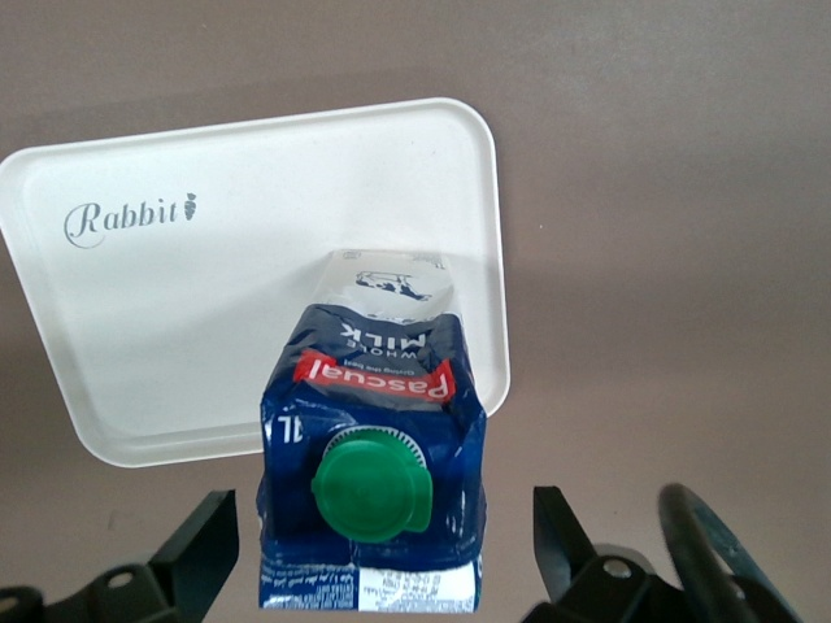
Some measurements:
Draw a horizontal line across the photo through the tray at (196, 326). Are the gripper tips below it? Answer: Yes.
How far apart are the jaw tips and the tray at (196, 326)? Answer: About 22.6 centimeters straight-line.
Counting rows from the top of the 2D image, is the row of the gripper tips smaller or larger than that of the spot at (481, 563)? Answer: The row number is smaller for the gripper tips.
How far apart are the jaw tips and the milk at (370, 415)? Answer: About 3.1 centimeters straight-line.
